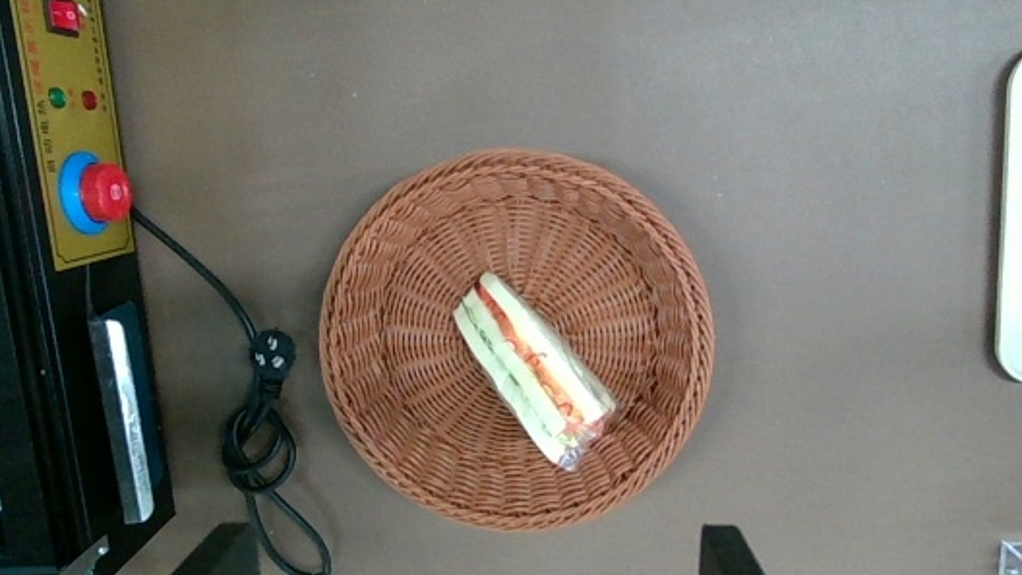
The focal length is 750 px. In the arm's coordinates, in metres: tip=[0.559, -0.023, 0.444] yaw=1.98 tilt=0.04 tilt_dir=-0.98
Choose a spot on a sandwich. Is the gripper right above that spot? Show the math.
Sandwich: at (533, 368)
Spot straight below the gripper: (542, 268)
Offset right in the image: about -0.004 m
Offset up in the image: about -0.060 m
Image right, in the arm's axes = (cos(yaw), sin(yaw)) = (cos(1.98), sin(1.98)) = (-0.398, 0.917)
Image up, in the arm's axes = (-sin(yaw), cos(yaw)) = (-0.917, -0.398)
Move = offset right * image right + offset up * image up = -0.004 * (-0.398, 0.917) + (-0.060) * (-0.917, -0.398) = (0.057, 0.020) m
Goal = tip + move = (0.559, -0.023) + (0.057, 0.020) = (0.616, -0.003) m
Length of the move = sqrt(0.057^2 + 0.020^2) = 0.060 m
Lined up (within 0.02 m)? 0.060 >= 0.02, so no
